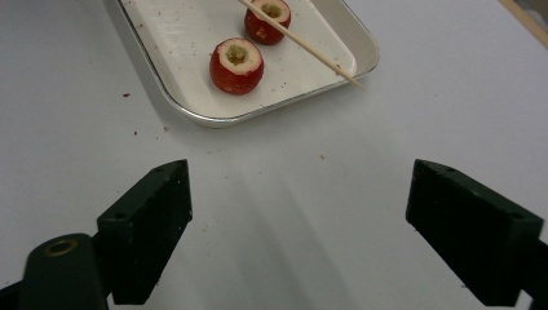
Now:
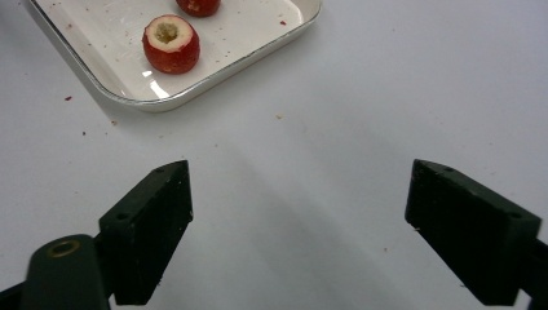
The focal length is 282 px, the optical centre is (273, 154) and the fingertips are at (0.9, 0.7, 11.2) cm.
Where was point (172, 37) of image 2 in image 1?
[238, 59]
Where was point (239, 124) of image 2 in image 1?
[284, 156]
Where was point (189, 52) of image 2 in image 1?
[253, 77]
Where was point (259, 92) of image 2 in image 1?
[306, 129]
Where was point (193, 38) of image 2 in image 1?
[260, 65]
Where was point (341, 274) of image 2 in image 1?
out of view
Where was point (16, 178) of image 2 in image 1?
[61, 164]
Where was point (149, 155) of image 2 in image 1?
[194, 169]
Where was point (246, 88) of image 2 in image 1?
[295, 122]
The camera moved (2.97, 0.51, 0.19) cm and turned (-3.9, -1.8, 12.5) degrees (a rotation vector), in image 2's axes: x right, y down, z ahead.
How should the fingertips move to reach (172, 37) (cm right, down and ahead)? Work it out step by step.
In image 1: (238, 59)
Lens distortion: small
Corrected for the turn = (238, 59) rotated by (3.9, 1.8, -12.5) degrees = (224, 47)
Shift in x = 224 - 172 = 52 px
Pixels from centre = 224 - 273 = -49 px
Depth = (focal length * move right - pixels from centre * move ahead) / shift = (282 * 2.97 - (-49) * 0.19) / 52 = (837.54 - (-9.31)) / 52 = 846.85 / 52 = 16.3 cm
Right of the camera = (x - centre x) * depth / focal length = (172 - 273) * 16.3 / 282 = -5.8 cm
Down from the camera = (y - centre y) * depth / focal length = (37 - 154) * 16.3 / 282 = -6.8 cm
From the fingertips = (right, down, depth) - fingertips = (-5.8, -6.8, 16.3) - (0.9, 0.7, 11.2) = (-6.7, -7.5, 5.1) cm
Between the fingers? no
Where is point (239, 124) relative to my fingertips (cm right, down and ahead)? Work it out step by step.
In image 1: (284, 156)
Lens distortion: small
Corrected for the turn = (284, 156) rotated by (3.9, 1.8, -12.5) degrees = (291, 134)
Shift in x = 291 - 239 = 52 px
Pixels from centre = 291 - 273 = 18 px
Depth = (focal length * move right - pixels from centre * move ahead) / shift = (282 * 2.97 - 18 * 0.19) / 52 = (837.54 - 3.42) / 52 = 834.12 / 52 = 16.0 cm
Right of the camera = (x - centre x) * depth / focal length = (239 - 273) * 16.0 / 282 = -1.9 cm
Down from the camera = (y - centre y) * depth / focal length = (124 - 154) * 16.0 / 282 = -1.7 cm
From the fingertips = (right, down, depth) - fingertips = (-1.9, -1.7, 16.0) - (0.9, 0.7, 11.2) = (-2.8, -2.4, 4.8) cm
Between the fingers? no
